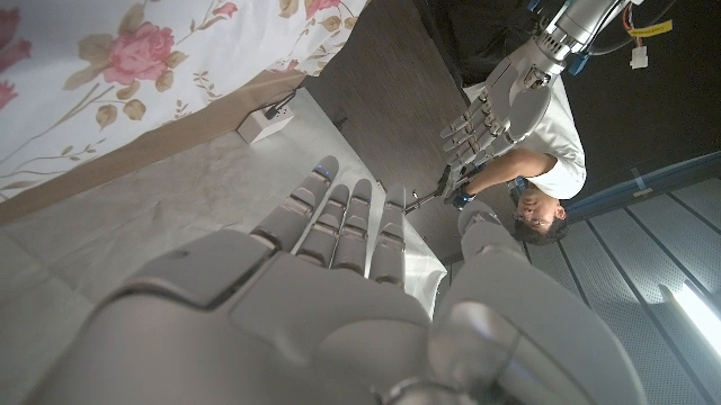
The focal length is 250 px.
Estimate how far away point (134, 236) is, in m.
0.379
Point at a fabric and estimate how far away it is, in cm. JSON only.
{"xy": [116, 65], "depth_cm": 17.9}
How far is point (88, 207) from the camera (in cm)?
36.5
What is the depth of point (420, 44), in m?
1.515
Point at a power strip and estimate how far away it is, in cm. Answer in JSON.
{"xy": [256, 127], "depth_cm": 60.0}
